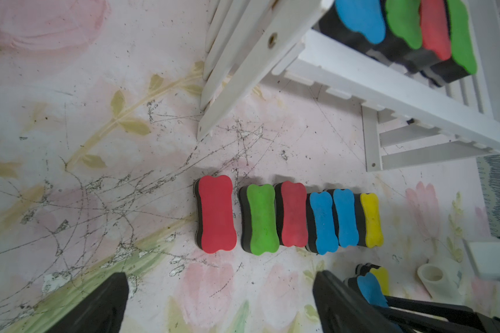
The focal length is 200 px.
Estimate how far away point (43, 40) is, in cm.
18.3
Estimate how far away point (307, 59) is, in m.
0.099
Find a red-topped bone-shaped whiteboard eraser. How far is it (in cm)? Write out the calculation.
Position in the image: (215, 236)
Edges: (197, 214), (232, 213)
Span in the image = √((232 − 197)² + (214 − 213)²) = 35 px
True span ≈ 3.6 cm
Depth = focal length × true span ÷ span in the image = 200 × 3.6 ÷ 35 = 20.6 cm
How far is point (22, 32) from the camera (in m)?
0.177
